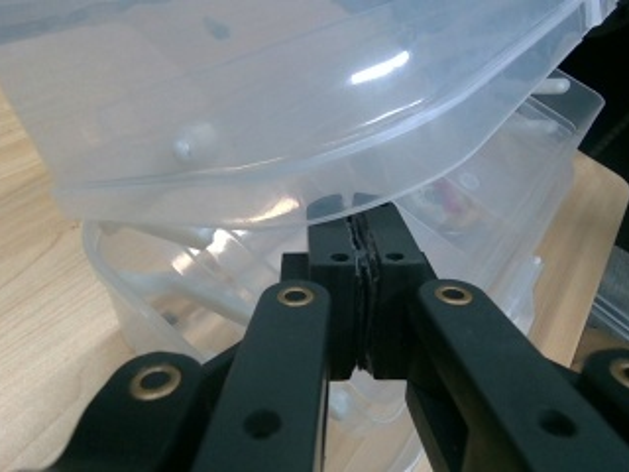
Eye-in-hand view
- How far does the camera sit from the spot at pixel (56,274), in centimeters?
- About 29.1 cm.
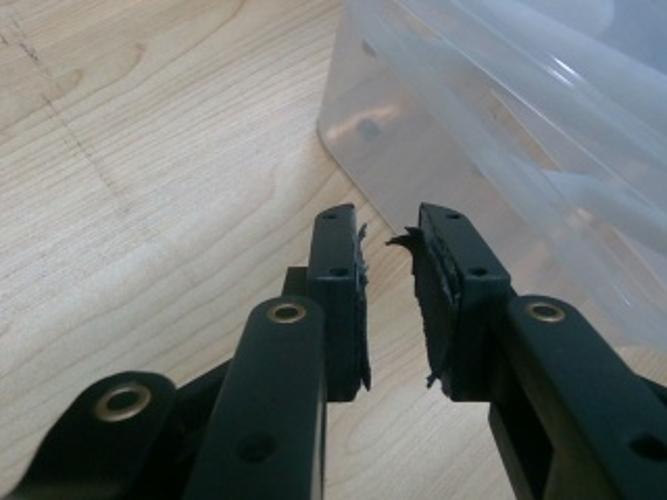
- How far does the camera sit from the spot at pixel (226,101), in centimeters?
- About 24.2 cm.
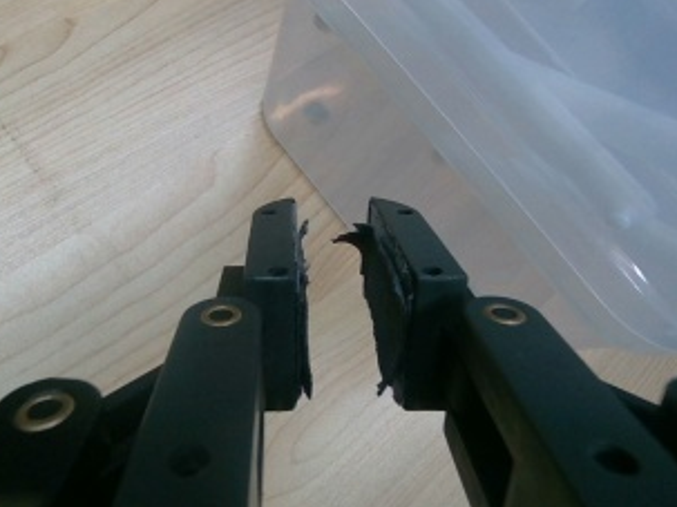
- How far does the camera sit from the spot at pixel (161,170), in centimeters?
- About 21.6 cm.
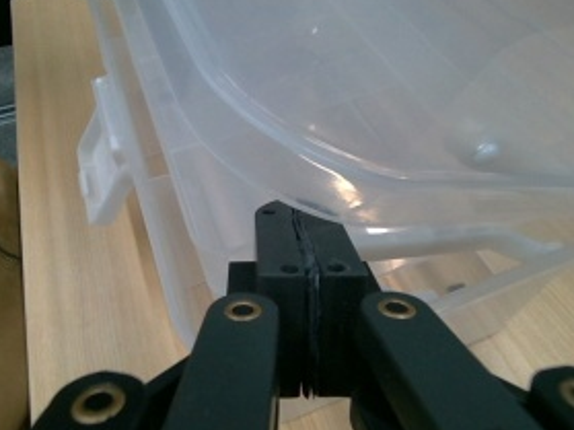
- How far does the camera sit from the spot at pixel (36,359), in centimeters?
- About 24.6 cm.
